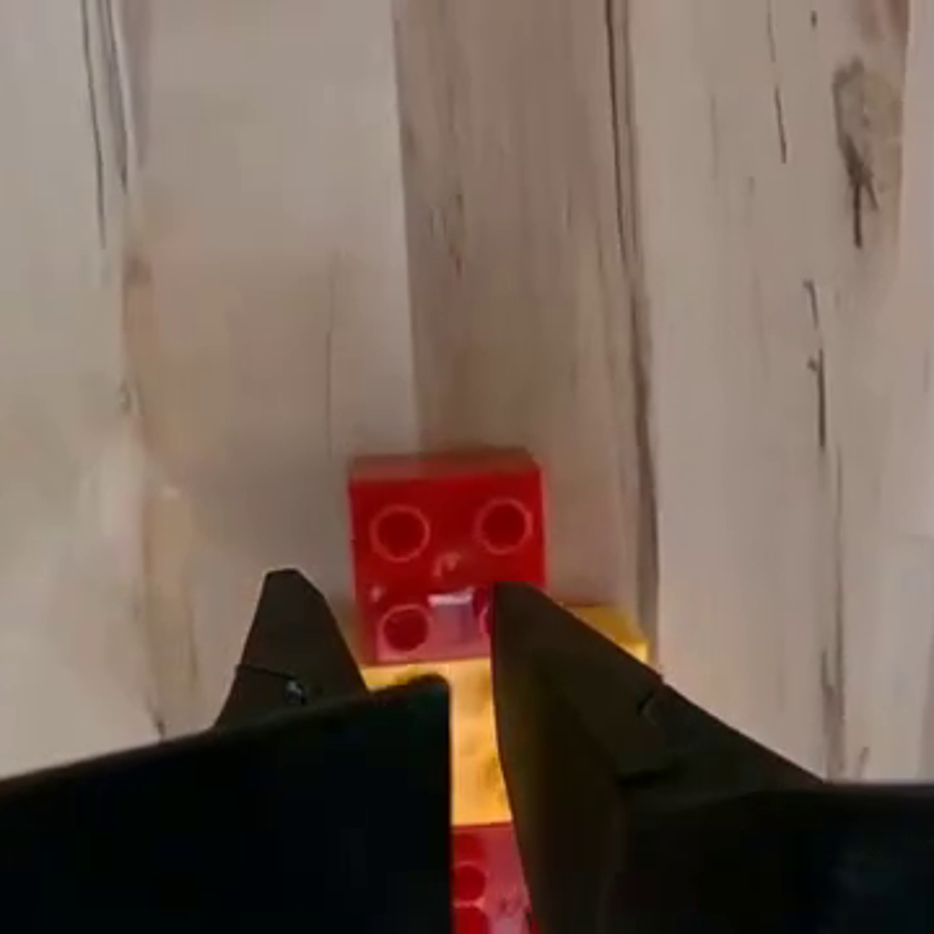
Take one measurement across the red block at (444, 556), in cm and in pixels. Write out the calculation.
True size ≈ 3.1 cm
Edge pixels: (354, 561), (543, 551)
Size in the image = √((543 − 354)² + (561 − 551)²) = 189 px
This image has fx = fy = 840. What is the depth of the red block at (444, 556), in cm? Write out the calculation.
Distance from the camera = focal length × true size ÷ size in the image = 840 × 3.1 ÷ 189 = 13.8 cm
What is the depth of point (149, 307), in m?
0.145
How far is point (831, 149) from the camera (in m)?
0.146
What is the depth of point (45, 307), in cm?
14.5
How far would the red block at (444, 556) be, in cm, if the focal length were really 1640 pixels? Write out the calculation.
Distance from the camera = focal length × true size ÷ size in the image = 1640 × 3.1 ÷ 189 = 26.9 cm
